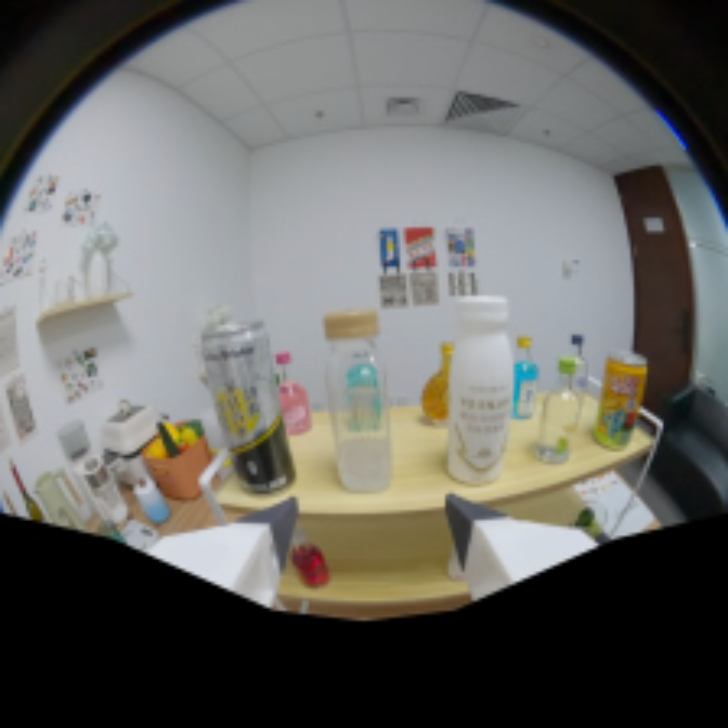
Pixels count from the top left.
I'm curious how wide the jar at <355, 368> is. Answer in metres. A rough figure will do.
Roughly 0.04 m.
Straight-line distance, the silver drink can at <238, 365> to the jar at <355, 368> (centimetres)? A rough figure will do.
About 8 cm apart.
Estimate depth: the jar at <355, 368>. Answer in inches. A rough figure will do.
8 in.
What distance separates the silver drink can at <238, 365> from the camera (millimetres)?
Estimated at 186 mm.
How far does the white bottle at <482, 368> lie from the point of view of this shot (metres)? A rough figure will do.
The camera is 0.18 m from the white bottle at <482, 368>.
